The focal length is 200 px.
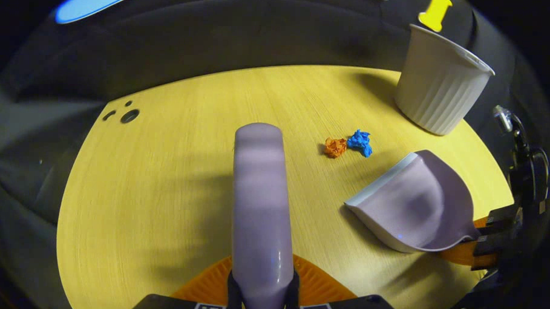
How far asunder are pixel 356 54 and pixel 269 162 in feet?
1.779

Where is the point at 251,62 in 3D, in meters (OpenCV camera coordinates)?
(-0.058, -0.282, 0.464)

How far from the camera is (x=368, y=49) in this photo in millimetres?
444

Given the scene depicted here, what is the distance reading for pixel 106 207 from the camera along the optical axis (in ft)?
0.689

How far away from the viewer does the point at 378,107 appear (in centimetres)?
38.7

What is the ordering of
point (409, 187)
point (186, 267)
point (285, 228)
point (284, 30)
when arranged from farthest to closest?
1. point (284, 30)
2. point (409, 187)
3. point (186, 267)
4. point (285, 228)

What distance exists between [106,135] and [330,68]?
2.040ft

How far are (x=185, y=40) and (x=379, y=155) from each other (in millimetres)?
488

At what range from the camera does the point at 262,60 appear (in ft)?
1.525

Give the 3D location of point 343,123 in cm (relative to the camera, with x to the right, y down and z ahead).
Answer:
(12.7, -6.7, 34.1)

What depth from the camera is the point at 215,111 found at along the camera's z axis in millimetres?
352

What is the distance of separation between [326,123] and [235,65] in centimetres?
30.9

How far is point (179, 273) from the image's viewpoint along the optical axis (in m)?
0.165

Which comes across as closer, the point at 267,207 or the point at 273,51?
the point at 267,207

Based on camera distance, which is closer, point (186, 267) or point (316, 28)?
point (186, 267)

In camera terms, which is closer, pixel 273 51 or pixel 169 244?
pixel 169 244

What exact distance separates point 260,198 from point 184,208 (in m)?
0.155

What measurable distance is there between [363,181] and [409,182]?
86 millimetres

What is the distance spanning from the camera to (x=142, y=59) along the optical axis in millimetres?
338

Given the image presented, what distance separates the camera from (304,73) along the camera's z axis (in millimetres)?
468

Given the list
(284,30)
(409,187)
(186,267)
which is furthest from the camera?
(284,30)

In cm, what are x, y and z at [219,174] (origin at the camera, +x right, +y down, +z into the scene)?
(-7.7, 3.1, 26.0)

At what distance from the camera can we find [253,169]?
5.19 inches
